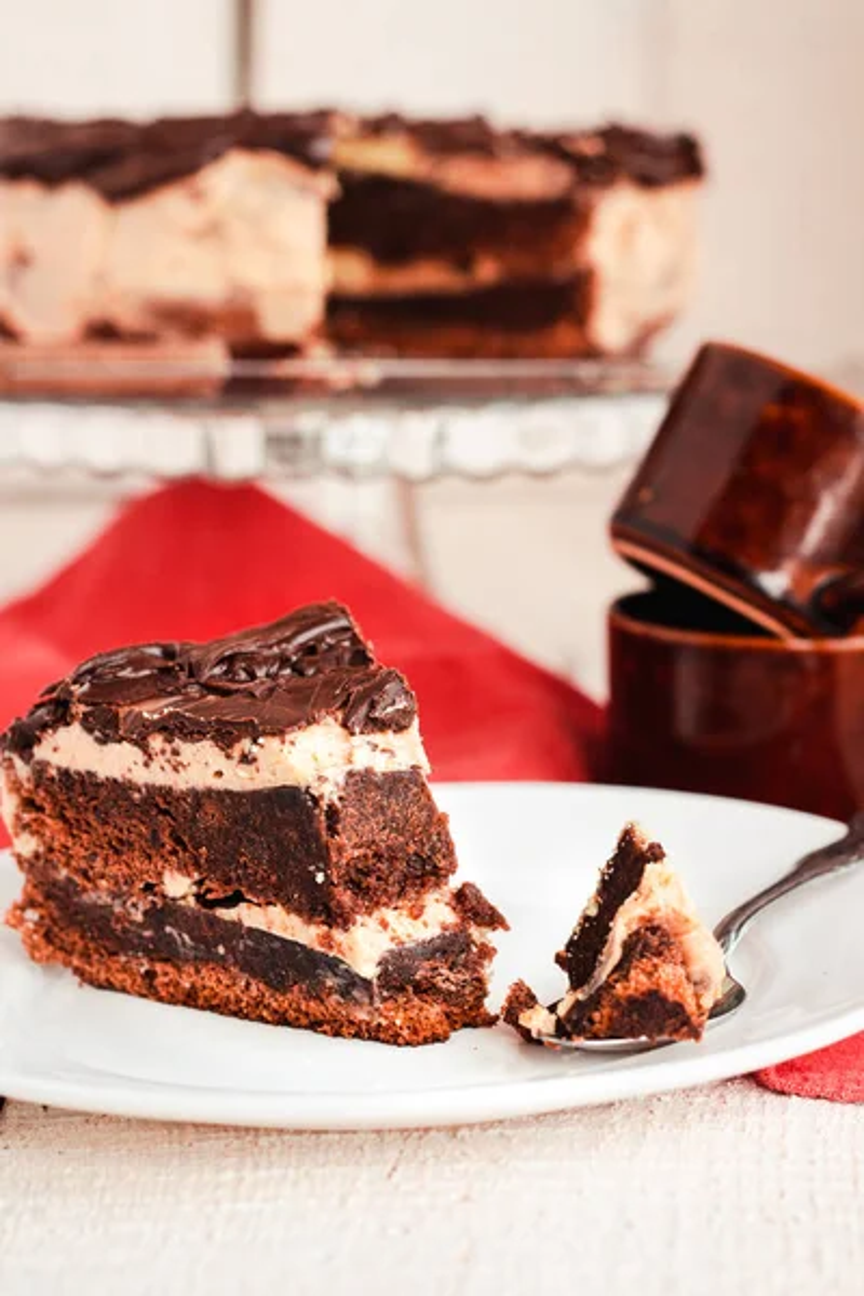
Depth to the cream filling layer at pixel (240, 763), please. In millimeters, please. Looks like 595 mm.
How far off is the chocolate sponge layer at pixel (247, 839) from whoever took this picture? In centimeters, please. About 60.4 cm.
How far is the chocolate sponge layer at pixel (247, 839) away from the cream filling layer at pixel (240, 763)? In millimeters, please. Roughly 19 mm.
